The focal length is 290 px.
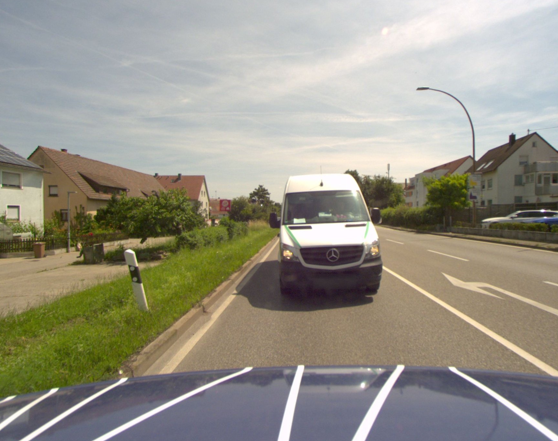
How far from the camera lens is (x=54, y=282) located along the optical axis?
454 inches

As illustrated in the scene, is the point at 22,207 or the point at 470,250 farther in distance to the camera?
the point at 22,207

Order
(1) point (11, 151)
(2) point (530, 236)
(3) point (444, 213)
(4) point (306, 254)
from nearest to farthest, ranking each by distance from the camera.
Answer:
(4) point (306, 254)
(2) point (530, 236)
(3) point (444, 213)
(1) point (11, 151)

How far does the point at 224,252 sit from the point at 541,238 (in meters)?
13.9

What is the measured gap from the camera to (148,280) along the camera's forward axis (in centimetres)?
775

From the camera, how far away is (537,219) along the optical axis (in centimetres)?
1485

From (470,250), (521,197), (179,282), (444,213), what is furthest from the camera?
(521,197)

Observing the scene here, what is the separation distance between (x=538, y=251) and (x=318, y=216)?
1000cm

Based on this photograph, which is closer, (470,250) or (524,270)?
(524,270)

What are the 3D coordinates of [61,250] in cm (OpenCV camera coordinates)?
(-1412, 199, 2057)

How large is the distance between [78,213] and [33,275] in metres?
25.4

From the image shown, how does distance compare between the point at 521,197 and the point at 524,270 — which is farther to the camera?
the point at 521,197

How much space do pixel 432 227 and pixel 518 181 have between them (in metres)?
23.7

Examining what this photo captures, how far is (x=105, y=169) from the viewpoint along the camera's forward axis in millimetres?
44394

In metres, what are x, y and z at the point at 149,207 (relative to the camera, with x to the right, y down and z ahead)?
(-6.51, -0.65, 15.63)

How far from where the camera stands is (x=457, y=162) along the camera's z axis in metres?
59.7

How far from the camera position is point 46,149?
118 ft

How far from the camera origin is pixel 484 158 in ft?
145

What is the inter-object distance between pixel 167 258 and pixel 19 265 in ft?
28.9

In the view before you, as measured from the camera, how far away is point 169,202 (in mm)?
15413

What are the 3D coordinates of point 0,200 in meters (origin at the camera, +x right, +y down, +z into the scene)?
(-22.36, -1.60, 25.79)

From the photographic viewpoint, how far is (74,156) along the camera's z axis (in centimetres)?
3998

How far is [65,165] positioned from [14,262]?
2254cm
